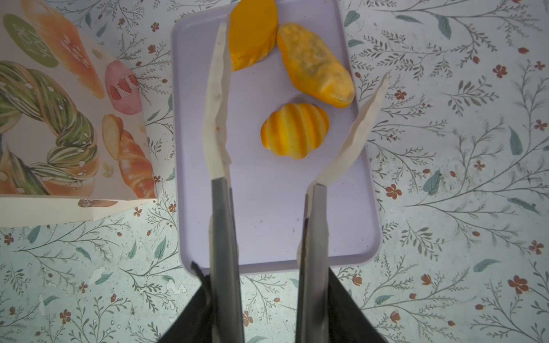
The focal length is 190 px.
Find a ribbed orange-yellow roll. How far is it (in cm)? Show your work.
Position in the image: (294, 129)
Opposite edges: (269, 116), (321, 143)
Apparent size = sqrt((321 - 269)^2 + (143 - 116)^2) = 59 px
Physical size ≈ 7.4 cm
Distance = focal length * physical size / apparent size = 190 * 7.4 / 59 = 23.8 cm
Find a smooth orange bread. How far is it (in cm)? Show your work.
Position in the image: (319, 75)
Opposite edges: (279, 27), (344, 106)
Apparent size = sqrt((344 - 279)^2 + (106 - 27)^2) = 102 px
Physical size ≈ 12.9 cm
Distance = focal length * physical size / apparent size = 190 * 12.9 / 102 = 24.0 cm
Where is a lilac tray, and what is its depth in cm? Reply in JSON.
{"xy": [271, 180], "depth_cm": 27.2}
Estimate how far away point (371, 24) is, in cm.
28.7
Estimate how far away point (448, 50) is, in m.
0.268
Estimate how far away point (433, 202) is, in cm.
24.5
